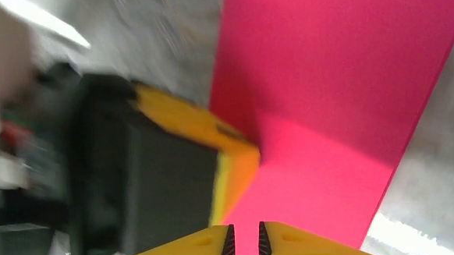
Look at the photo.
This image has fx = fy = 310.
<question>If the gripper moves 10 centimetres in the direction it points, is it still short of the sheet located at [344, 52], or not? Write 1 for yes and 0 for no.</question>
<answer>0</answer>
<question>State the lateral offset of the sheet located at [344, 52] with respect to the gripper tips.</question>
<answer>Right: 4.1 centimetres</answer>
